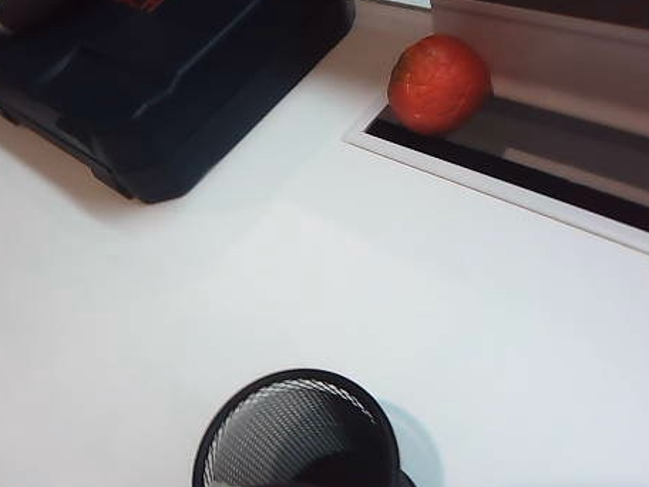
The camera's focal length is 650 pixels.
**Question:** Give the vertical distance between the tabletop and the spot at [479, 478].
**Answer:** About 0mm

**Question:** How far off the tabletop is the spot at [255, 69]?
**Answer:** About 47mm

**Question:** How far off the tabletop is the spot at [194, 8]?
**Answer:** About 93mm

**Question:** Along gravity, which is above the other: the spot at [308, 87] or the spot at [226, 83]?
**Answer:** The spot at [226, 83]

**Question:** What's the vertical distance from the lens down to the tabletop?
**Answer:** About 356mm

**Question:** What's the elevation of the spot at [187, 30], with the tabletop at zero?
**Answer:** About 93mm

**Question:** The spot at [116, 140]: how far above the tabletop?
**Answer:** About 79mm

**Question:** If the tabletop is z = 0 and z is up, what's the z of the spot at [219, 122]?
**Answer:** About 34mm

